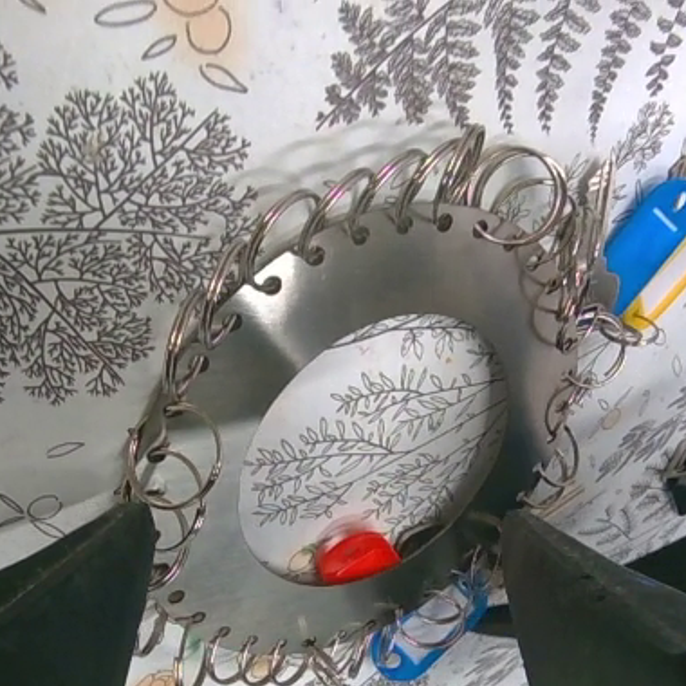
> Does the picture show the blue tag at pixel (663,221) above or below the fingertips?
Above.
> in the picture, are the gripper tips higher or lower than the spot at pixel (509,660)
Higher.
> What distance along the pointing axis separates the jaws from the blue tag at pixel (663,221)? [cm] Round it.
10 centimetres.
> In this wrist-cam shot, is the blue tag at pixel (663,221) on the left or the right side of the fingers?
Right.
